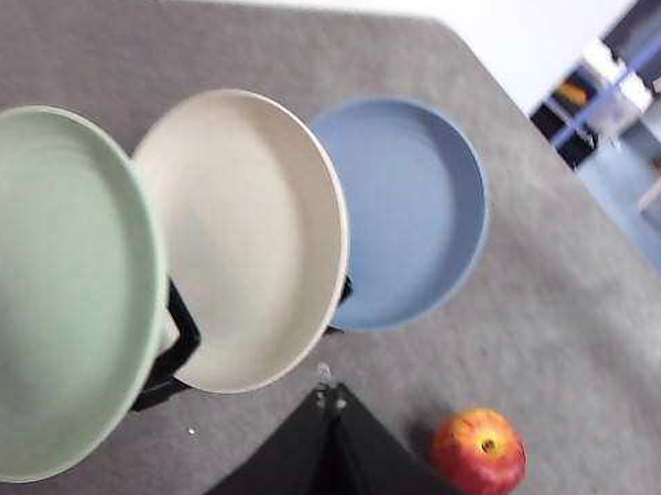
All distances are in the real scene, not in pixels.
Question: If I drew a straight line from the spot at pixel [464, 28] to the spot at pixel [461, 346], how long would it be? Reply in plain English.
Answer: The segment joining the spot at pixel [464, 28] and the spot at pixel [461, 346] has a length of 29.1 inches.

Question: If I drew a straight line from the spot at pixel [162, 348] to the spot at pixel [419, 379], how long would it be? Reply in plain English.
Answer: The segment joining the spot at pixel [162, 348] and the spot at pixel [419, 379] has a length of 10.0 inches.

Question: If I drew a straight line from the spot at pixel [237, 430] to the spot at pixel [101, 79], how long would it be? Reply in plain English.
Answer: The segment joining the spot at pixel [237, 430] and the spot at pixel [101, 79] has a length of 14.4 inches.

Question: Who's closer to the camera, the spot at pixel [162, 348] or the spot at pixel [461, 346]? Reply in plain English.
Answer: Looking at the spot at pixel [162, 348] and the spot at pixel [461, 346], what sits nearer the lens is the spot at pixel [162, 348].

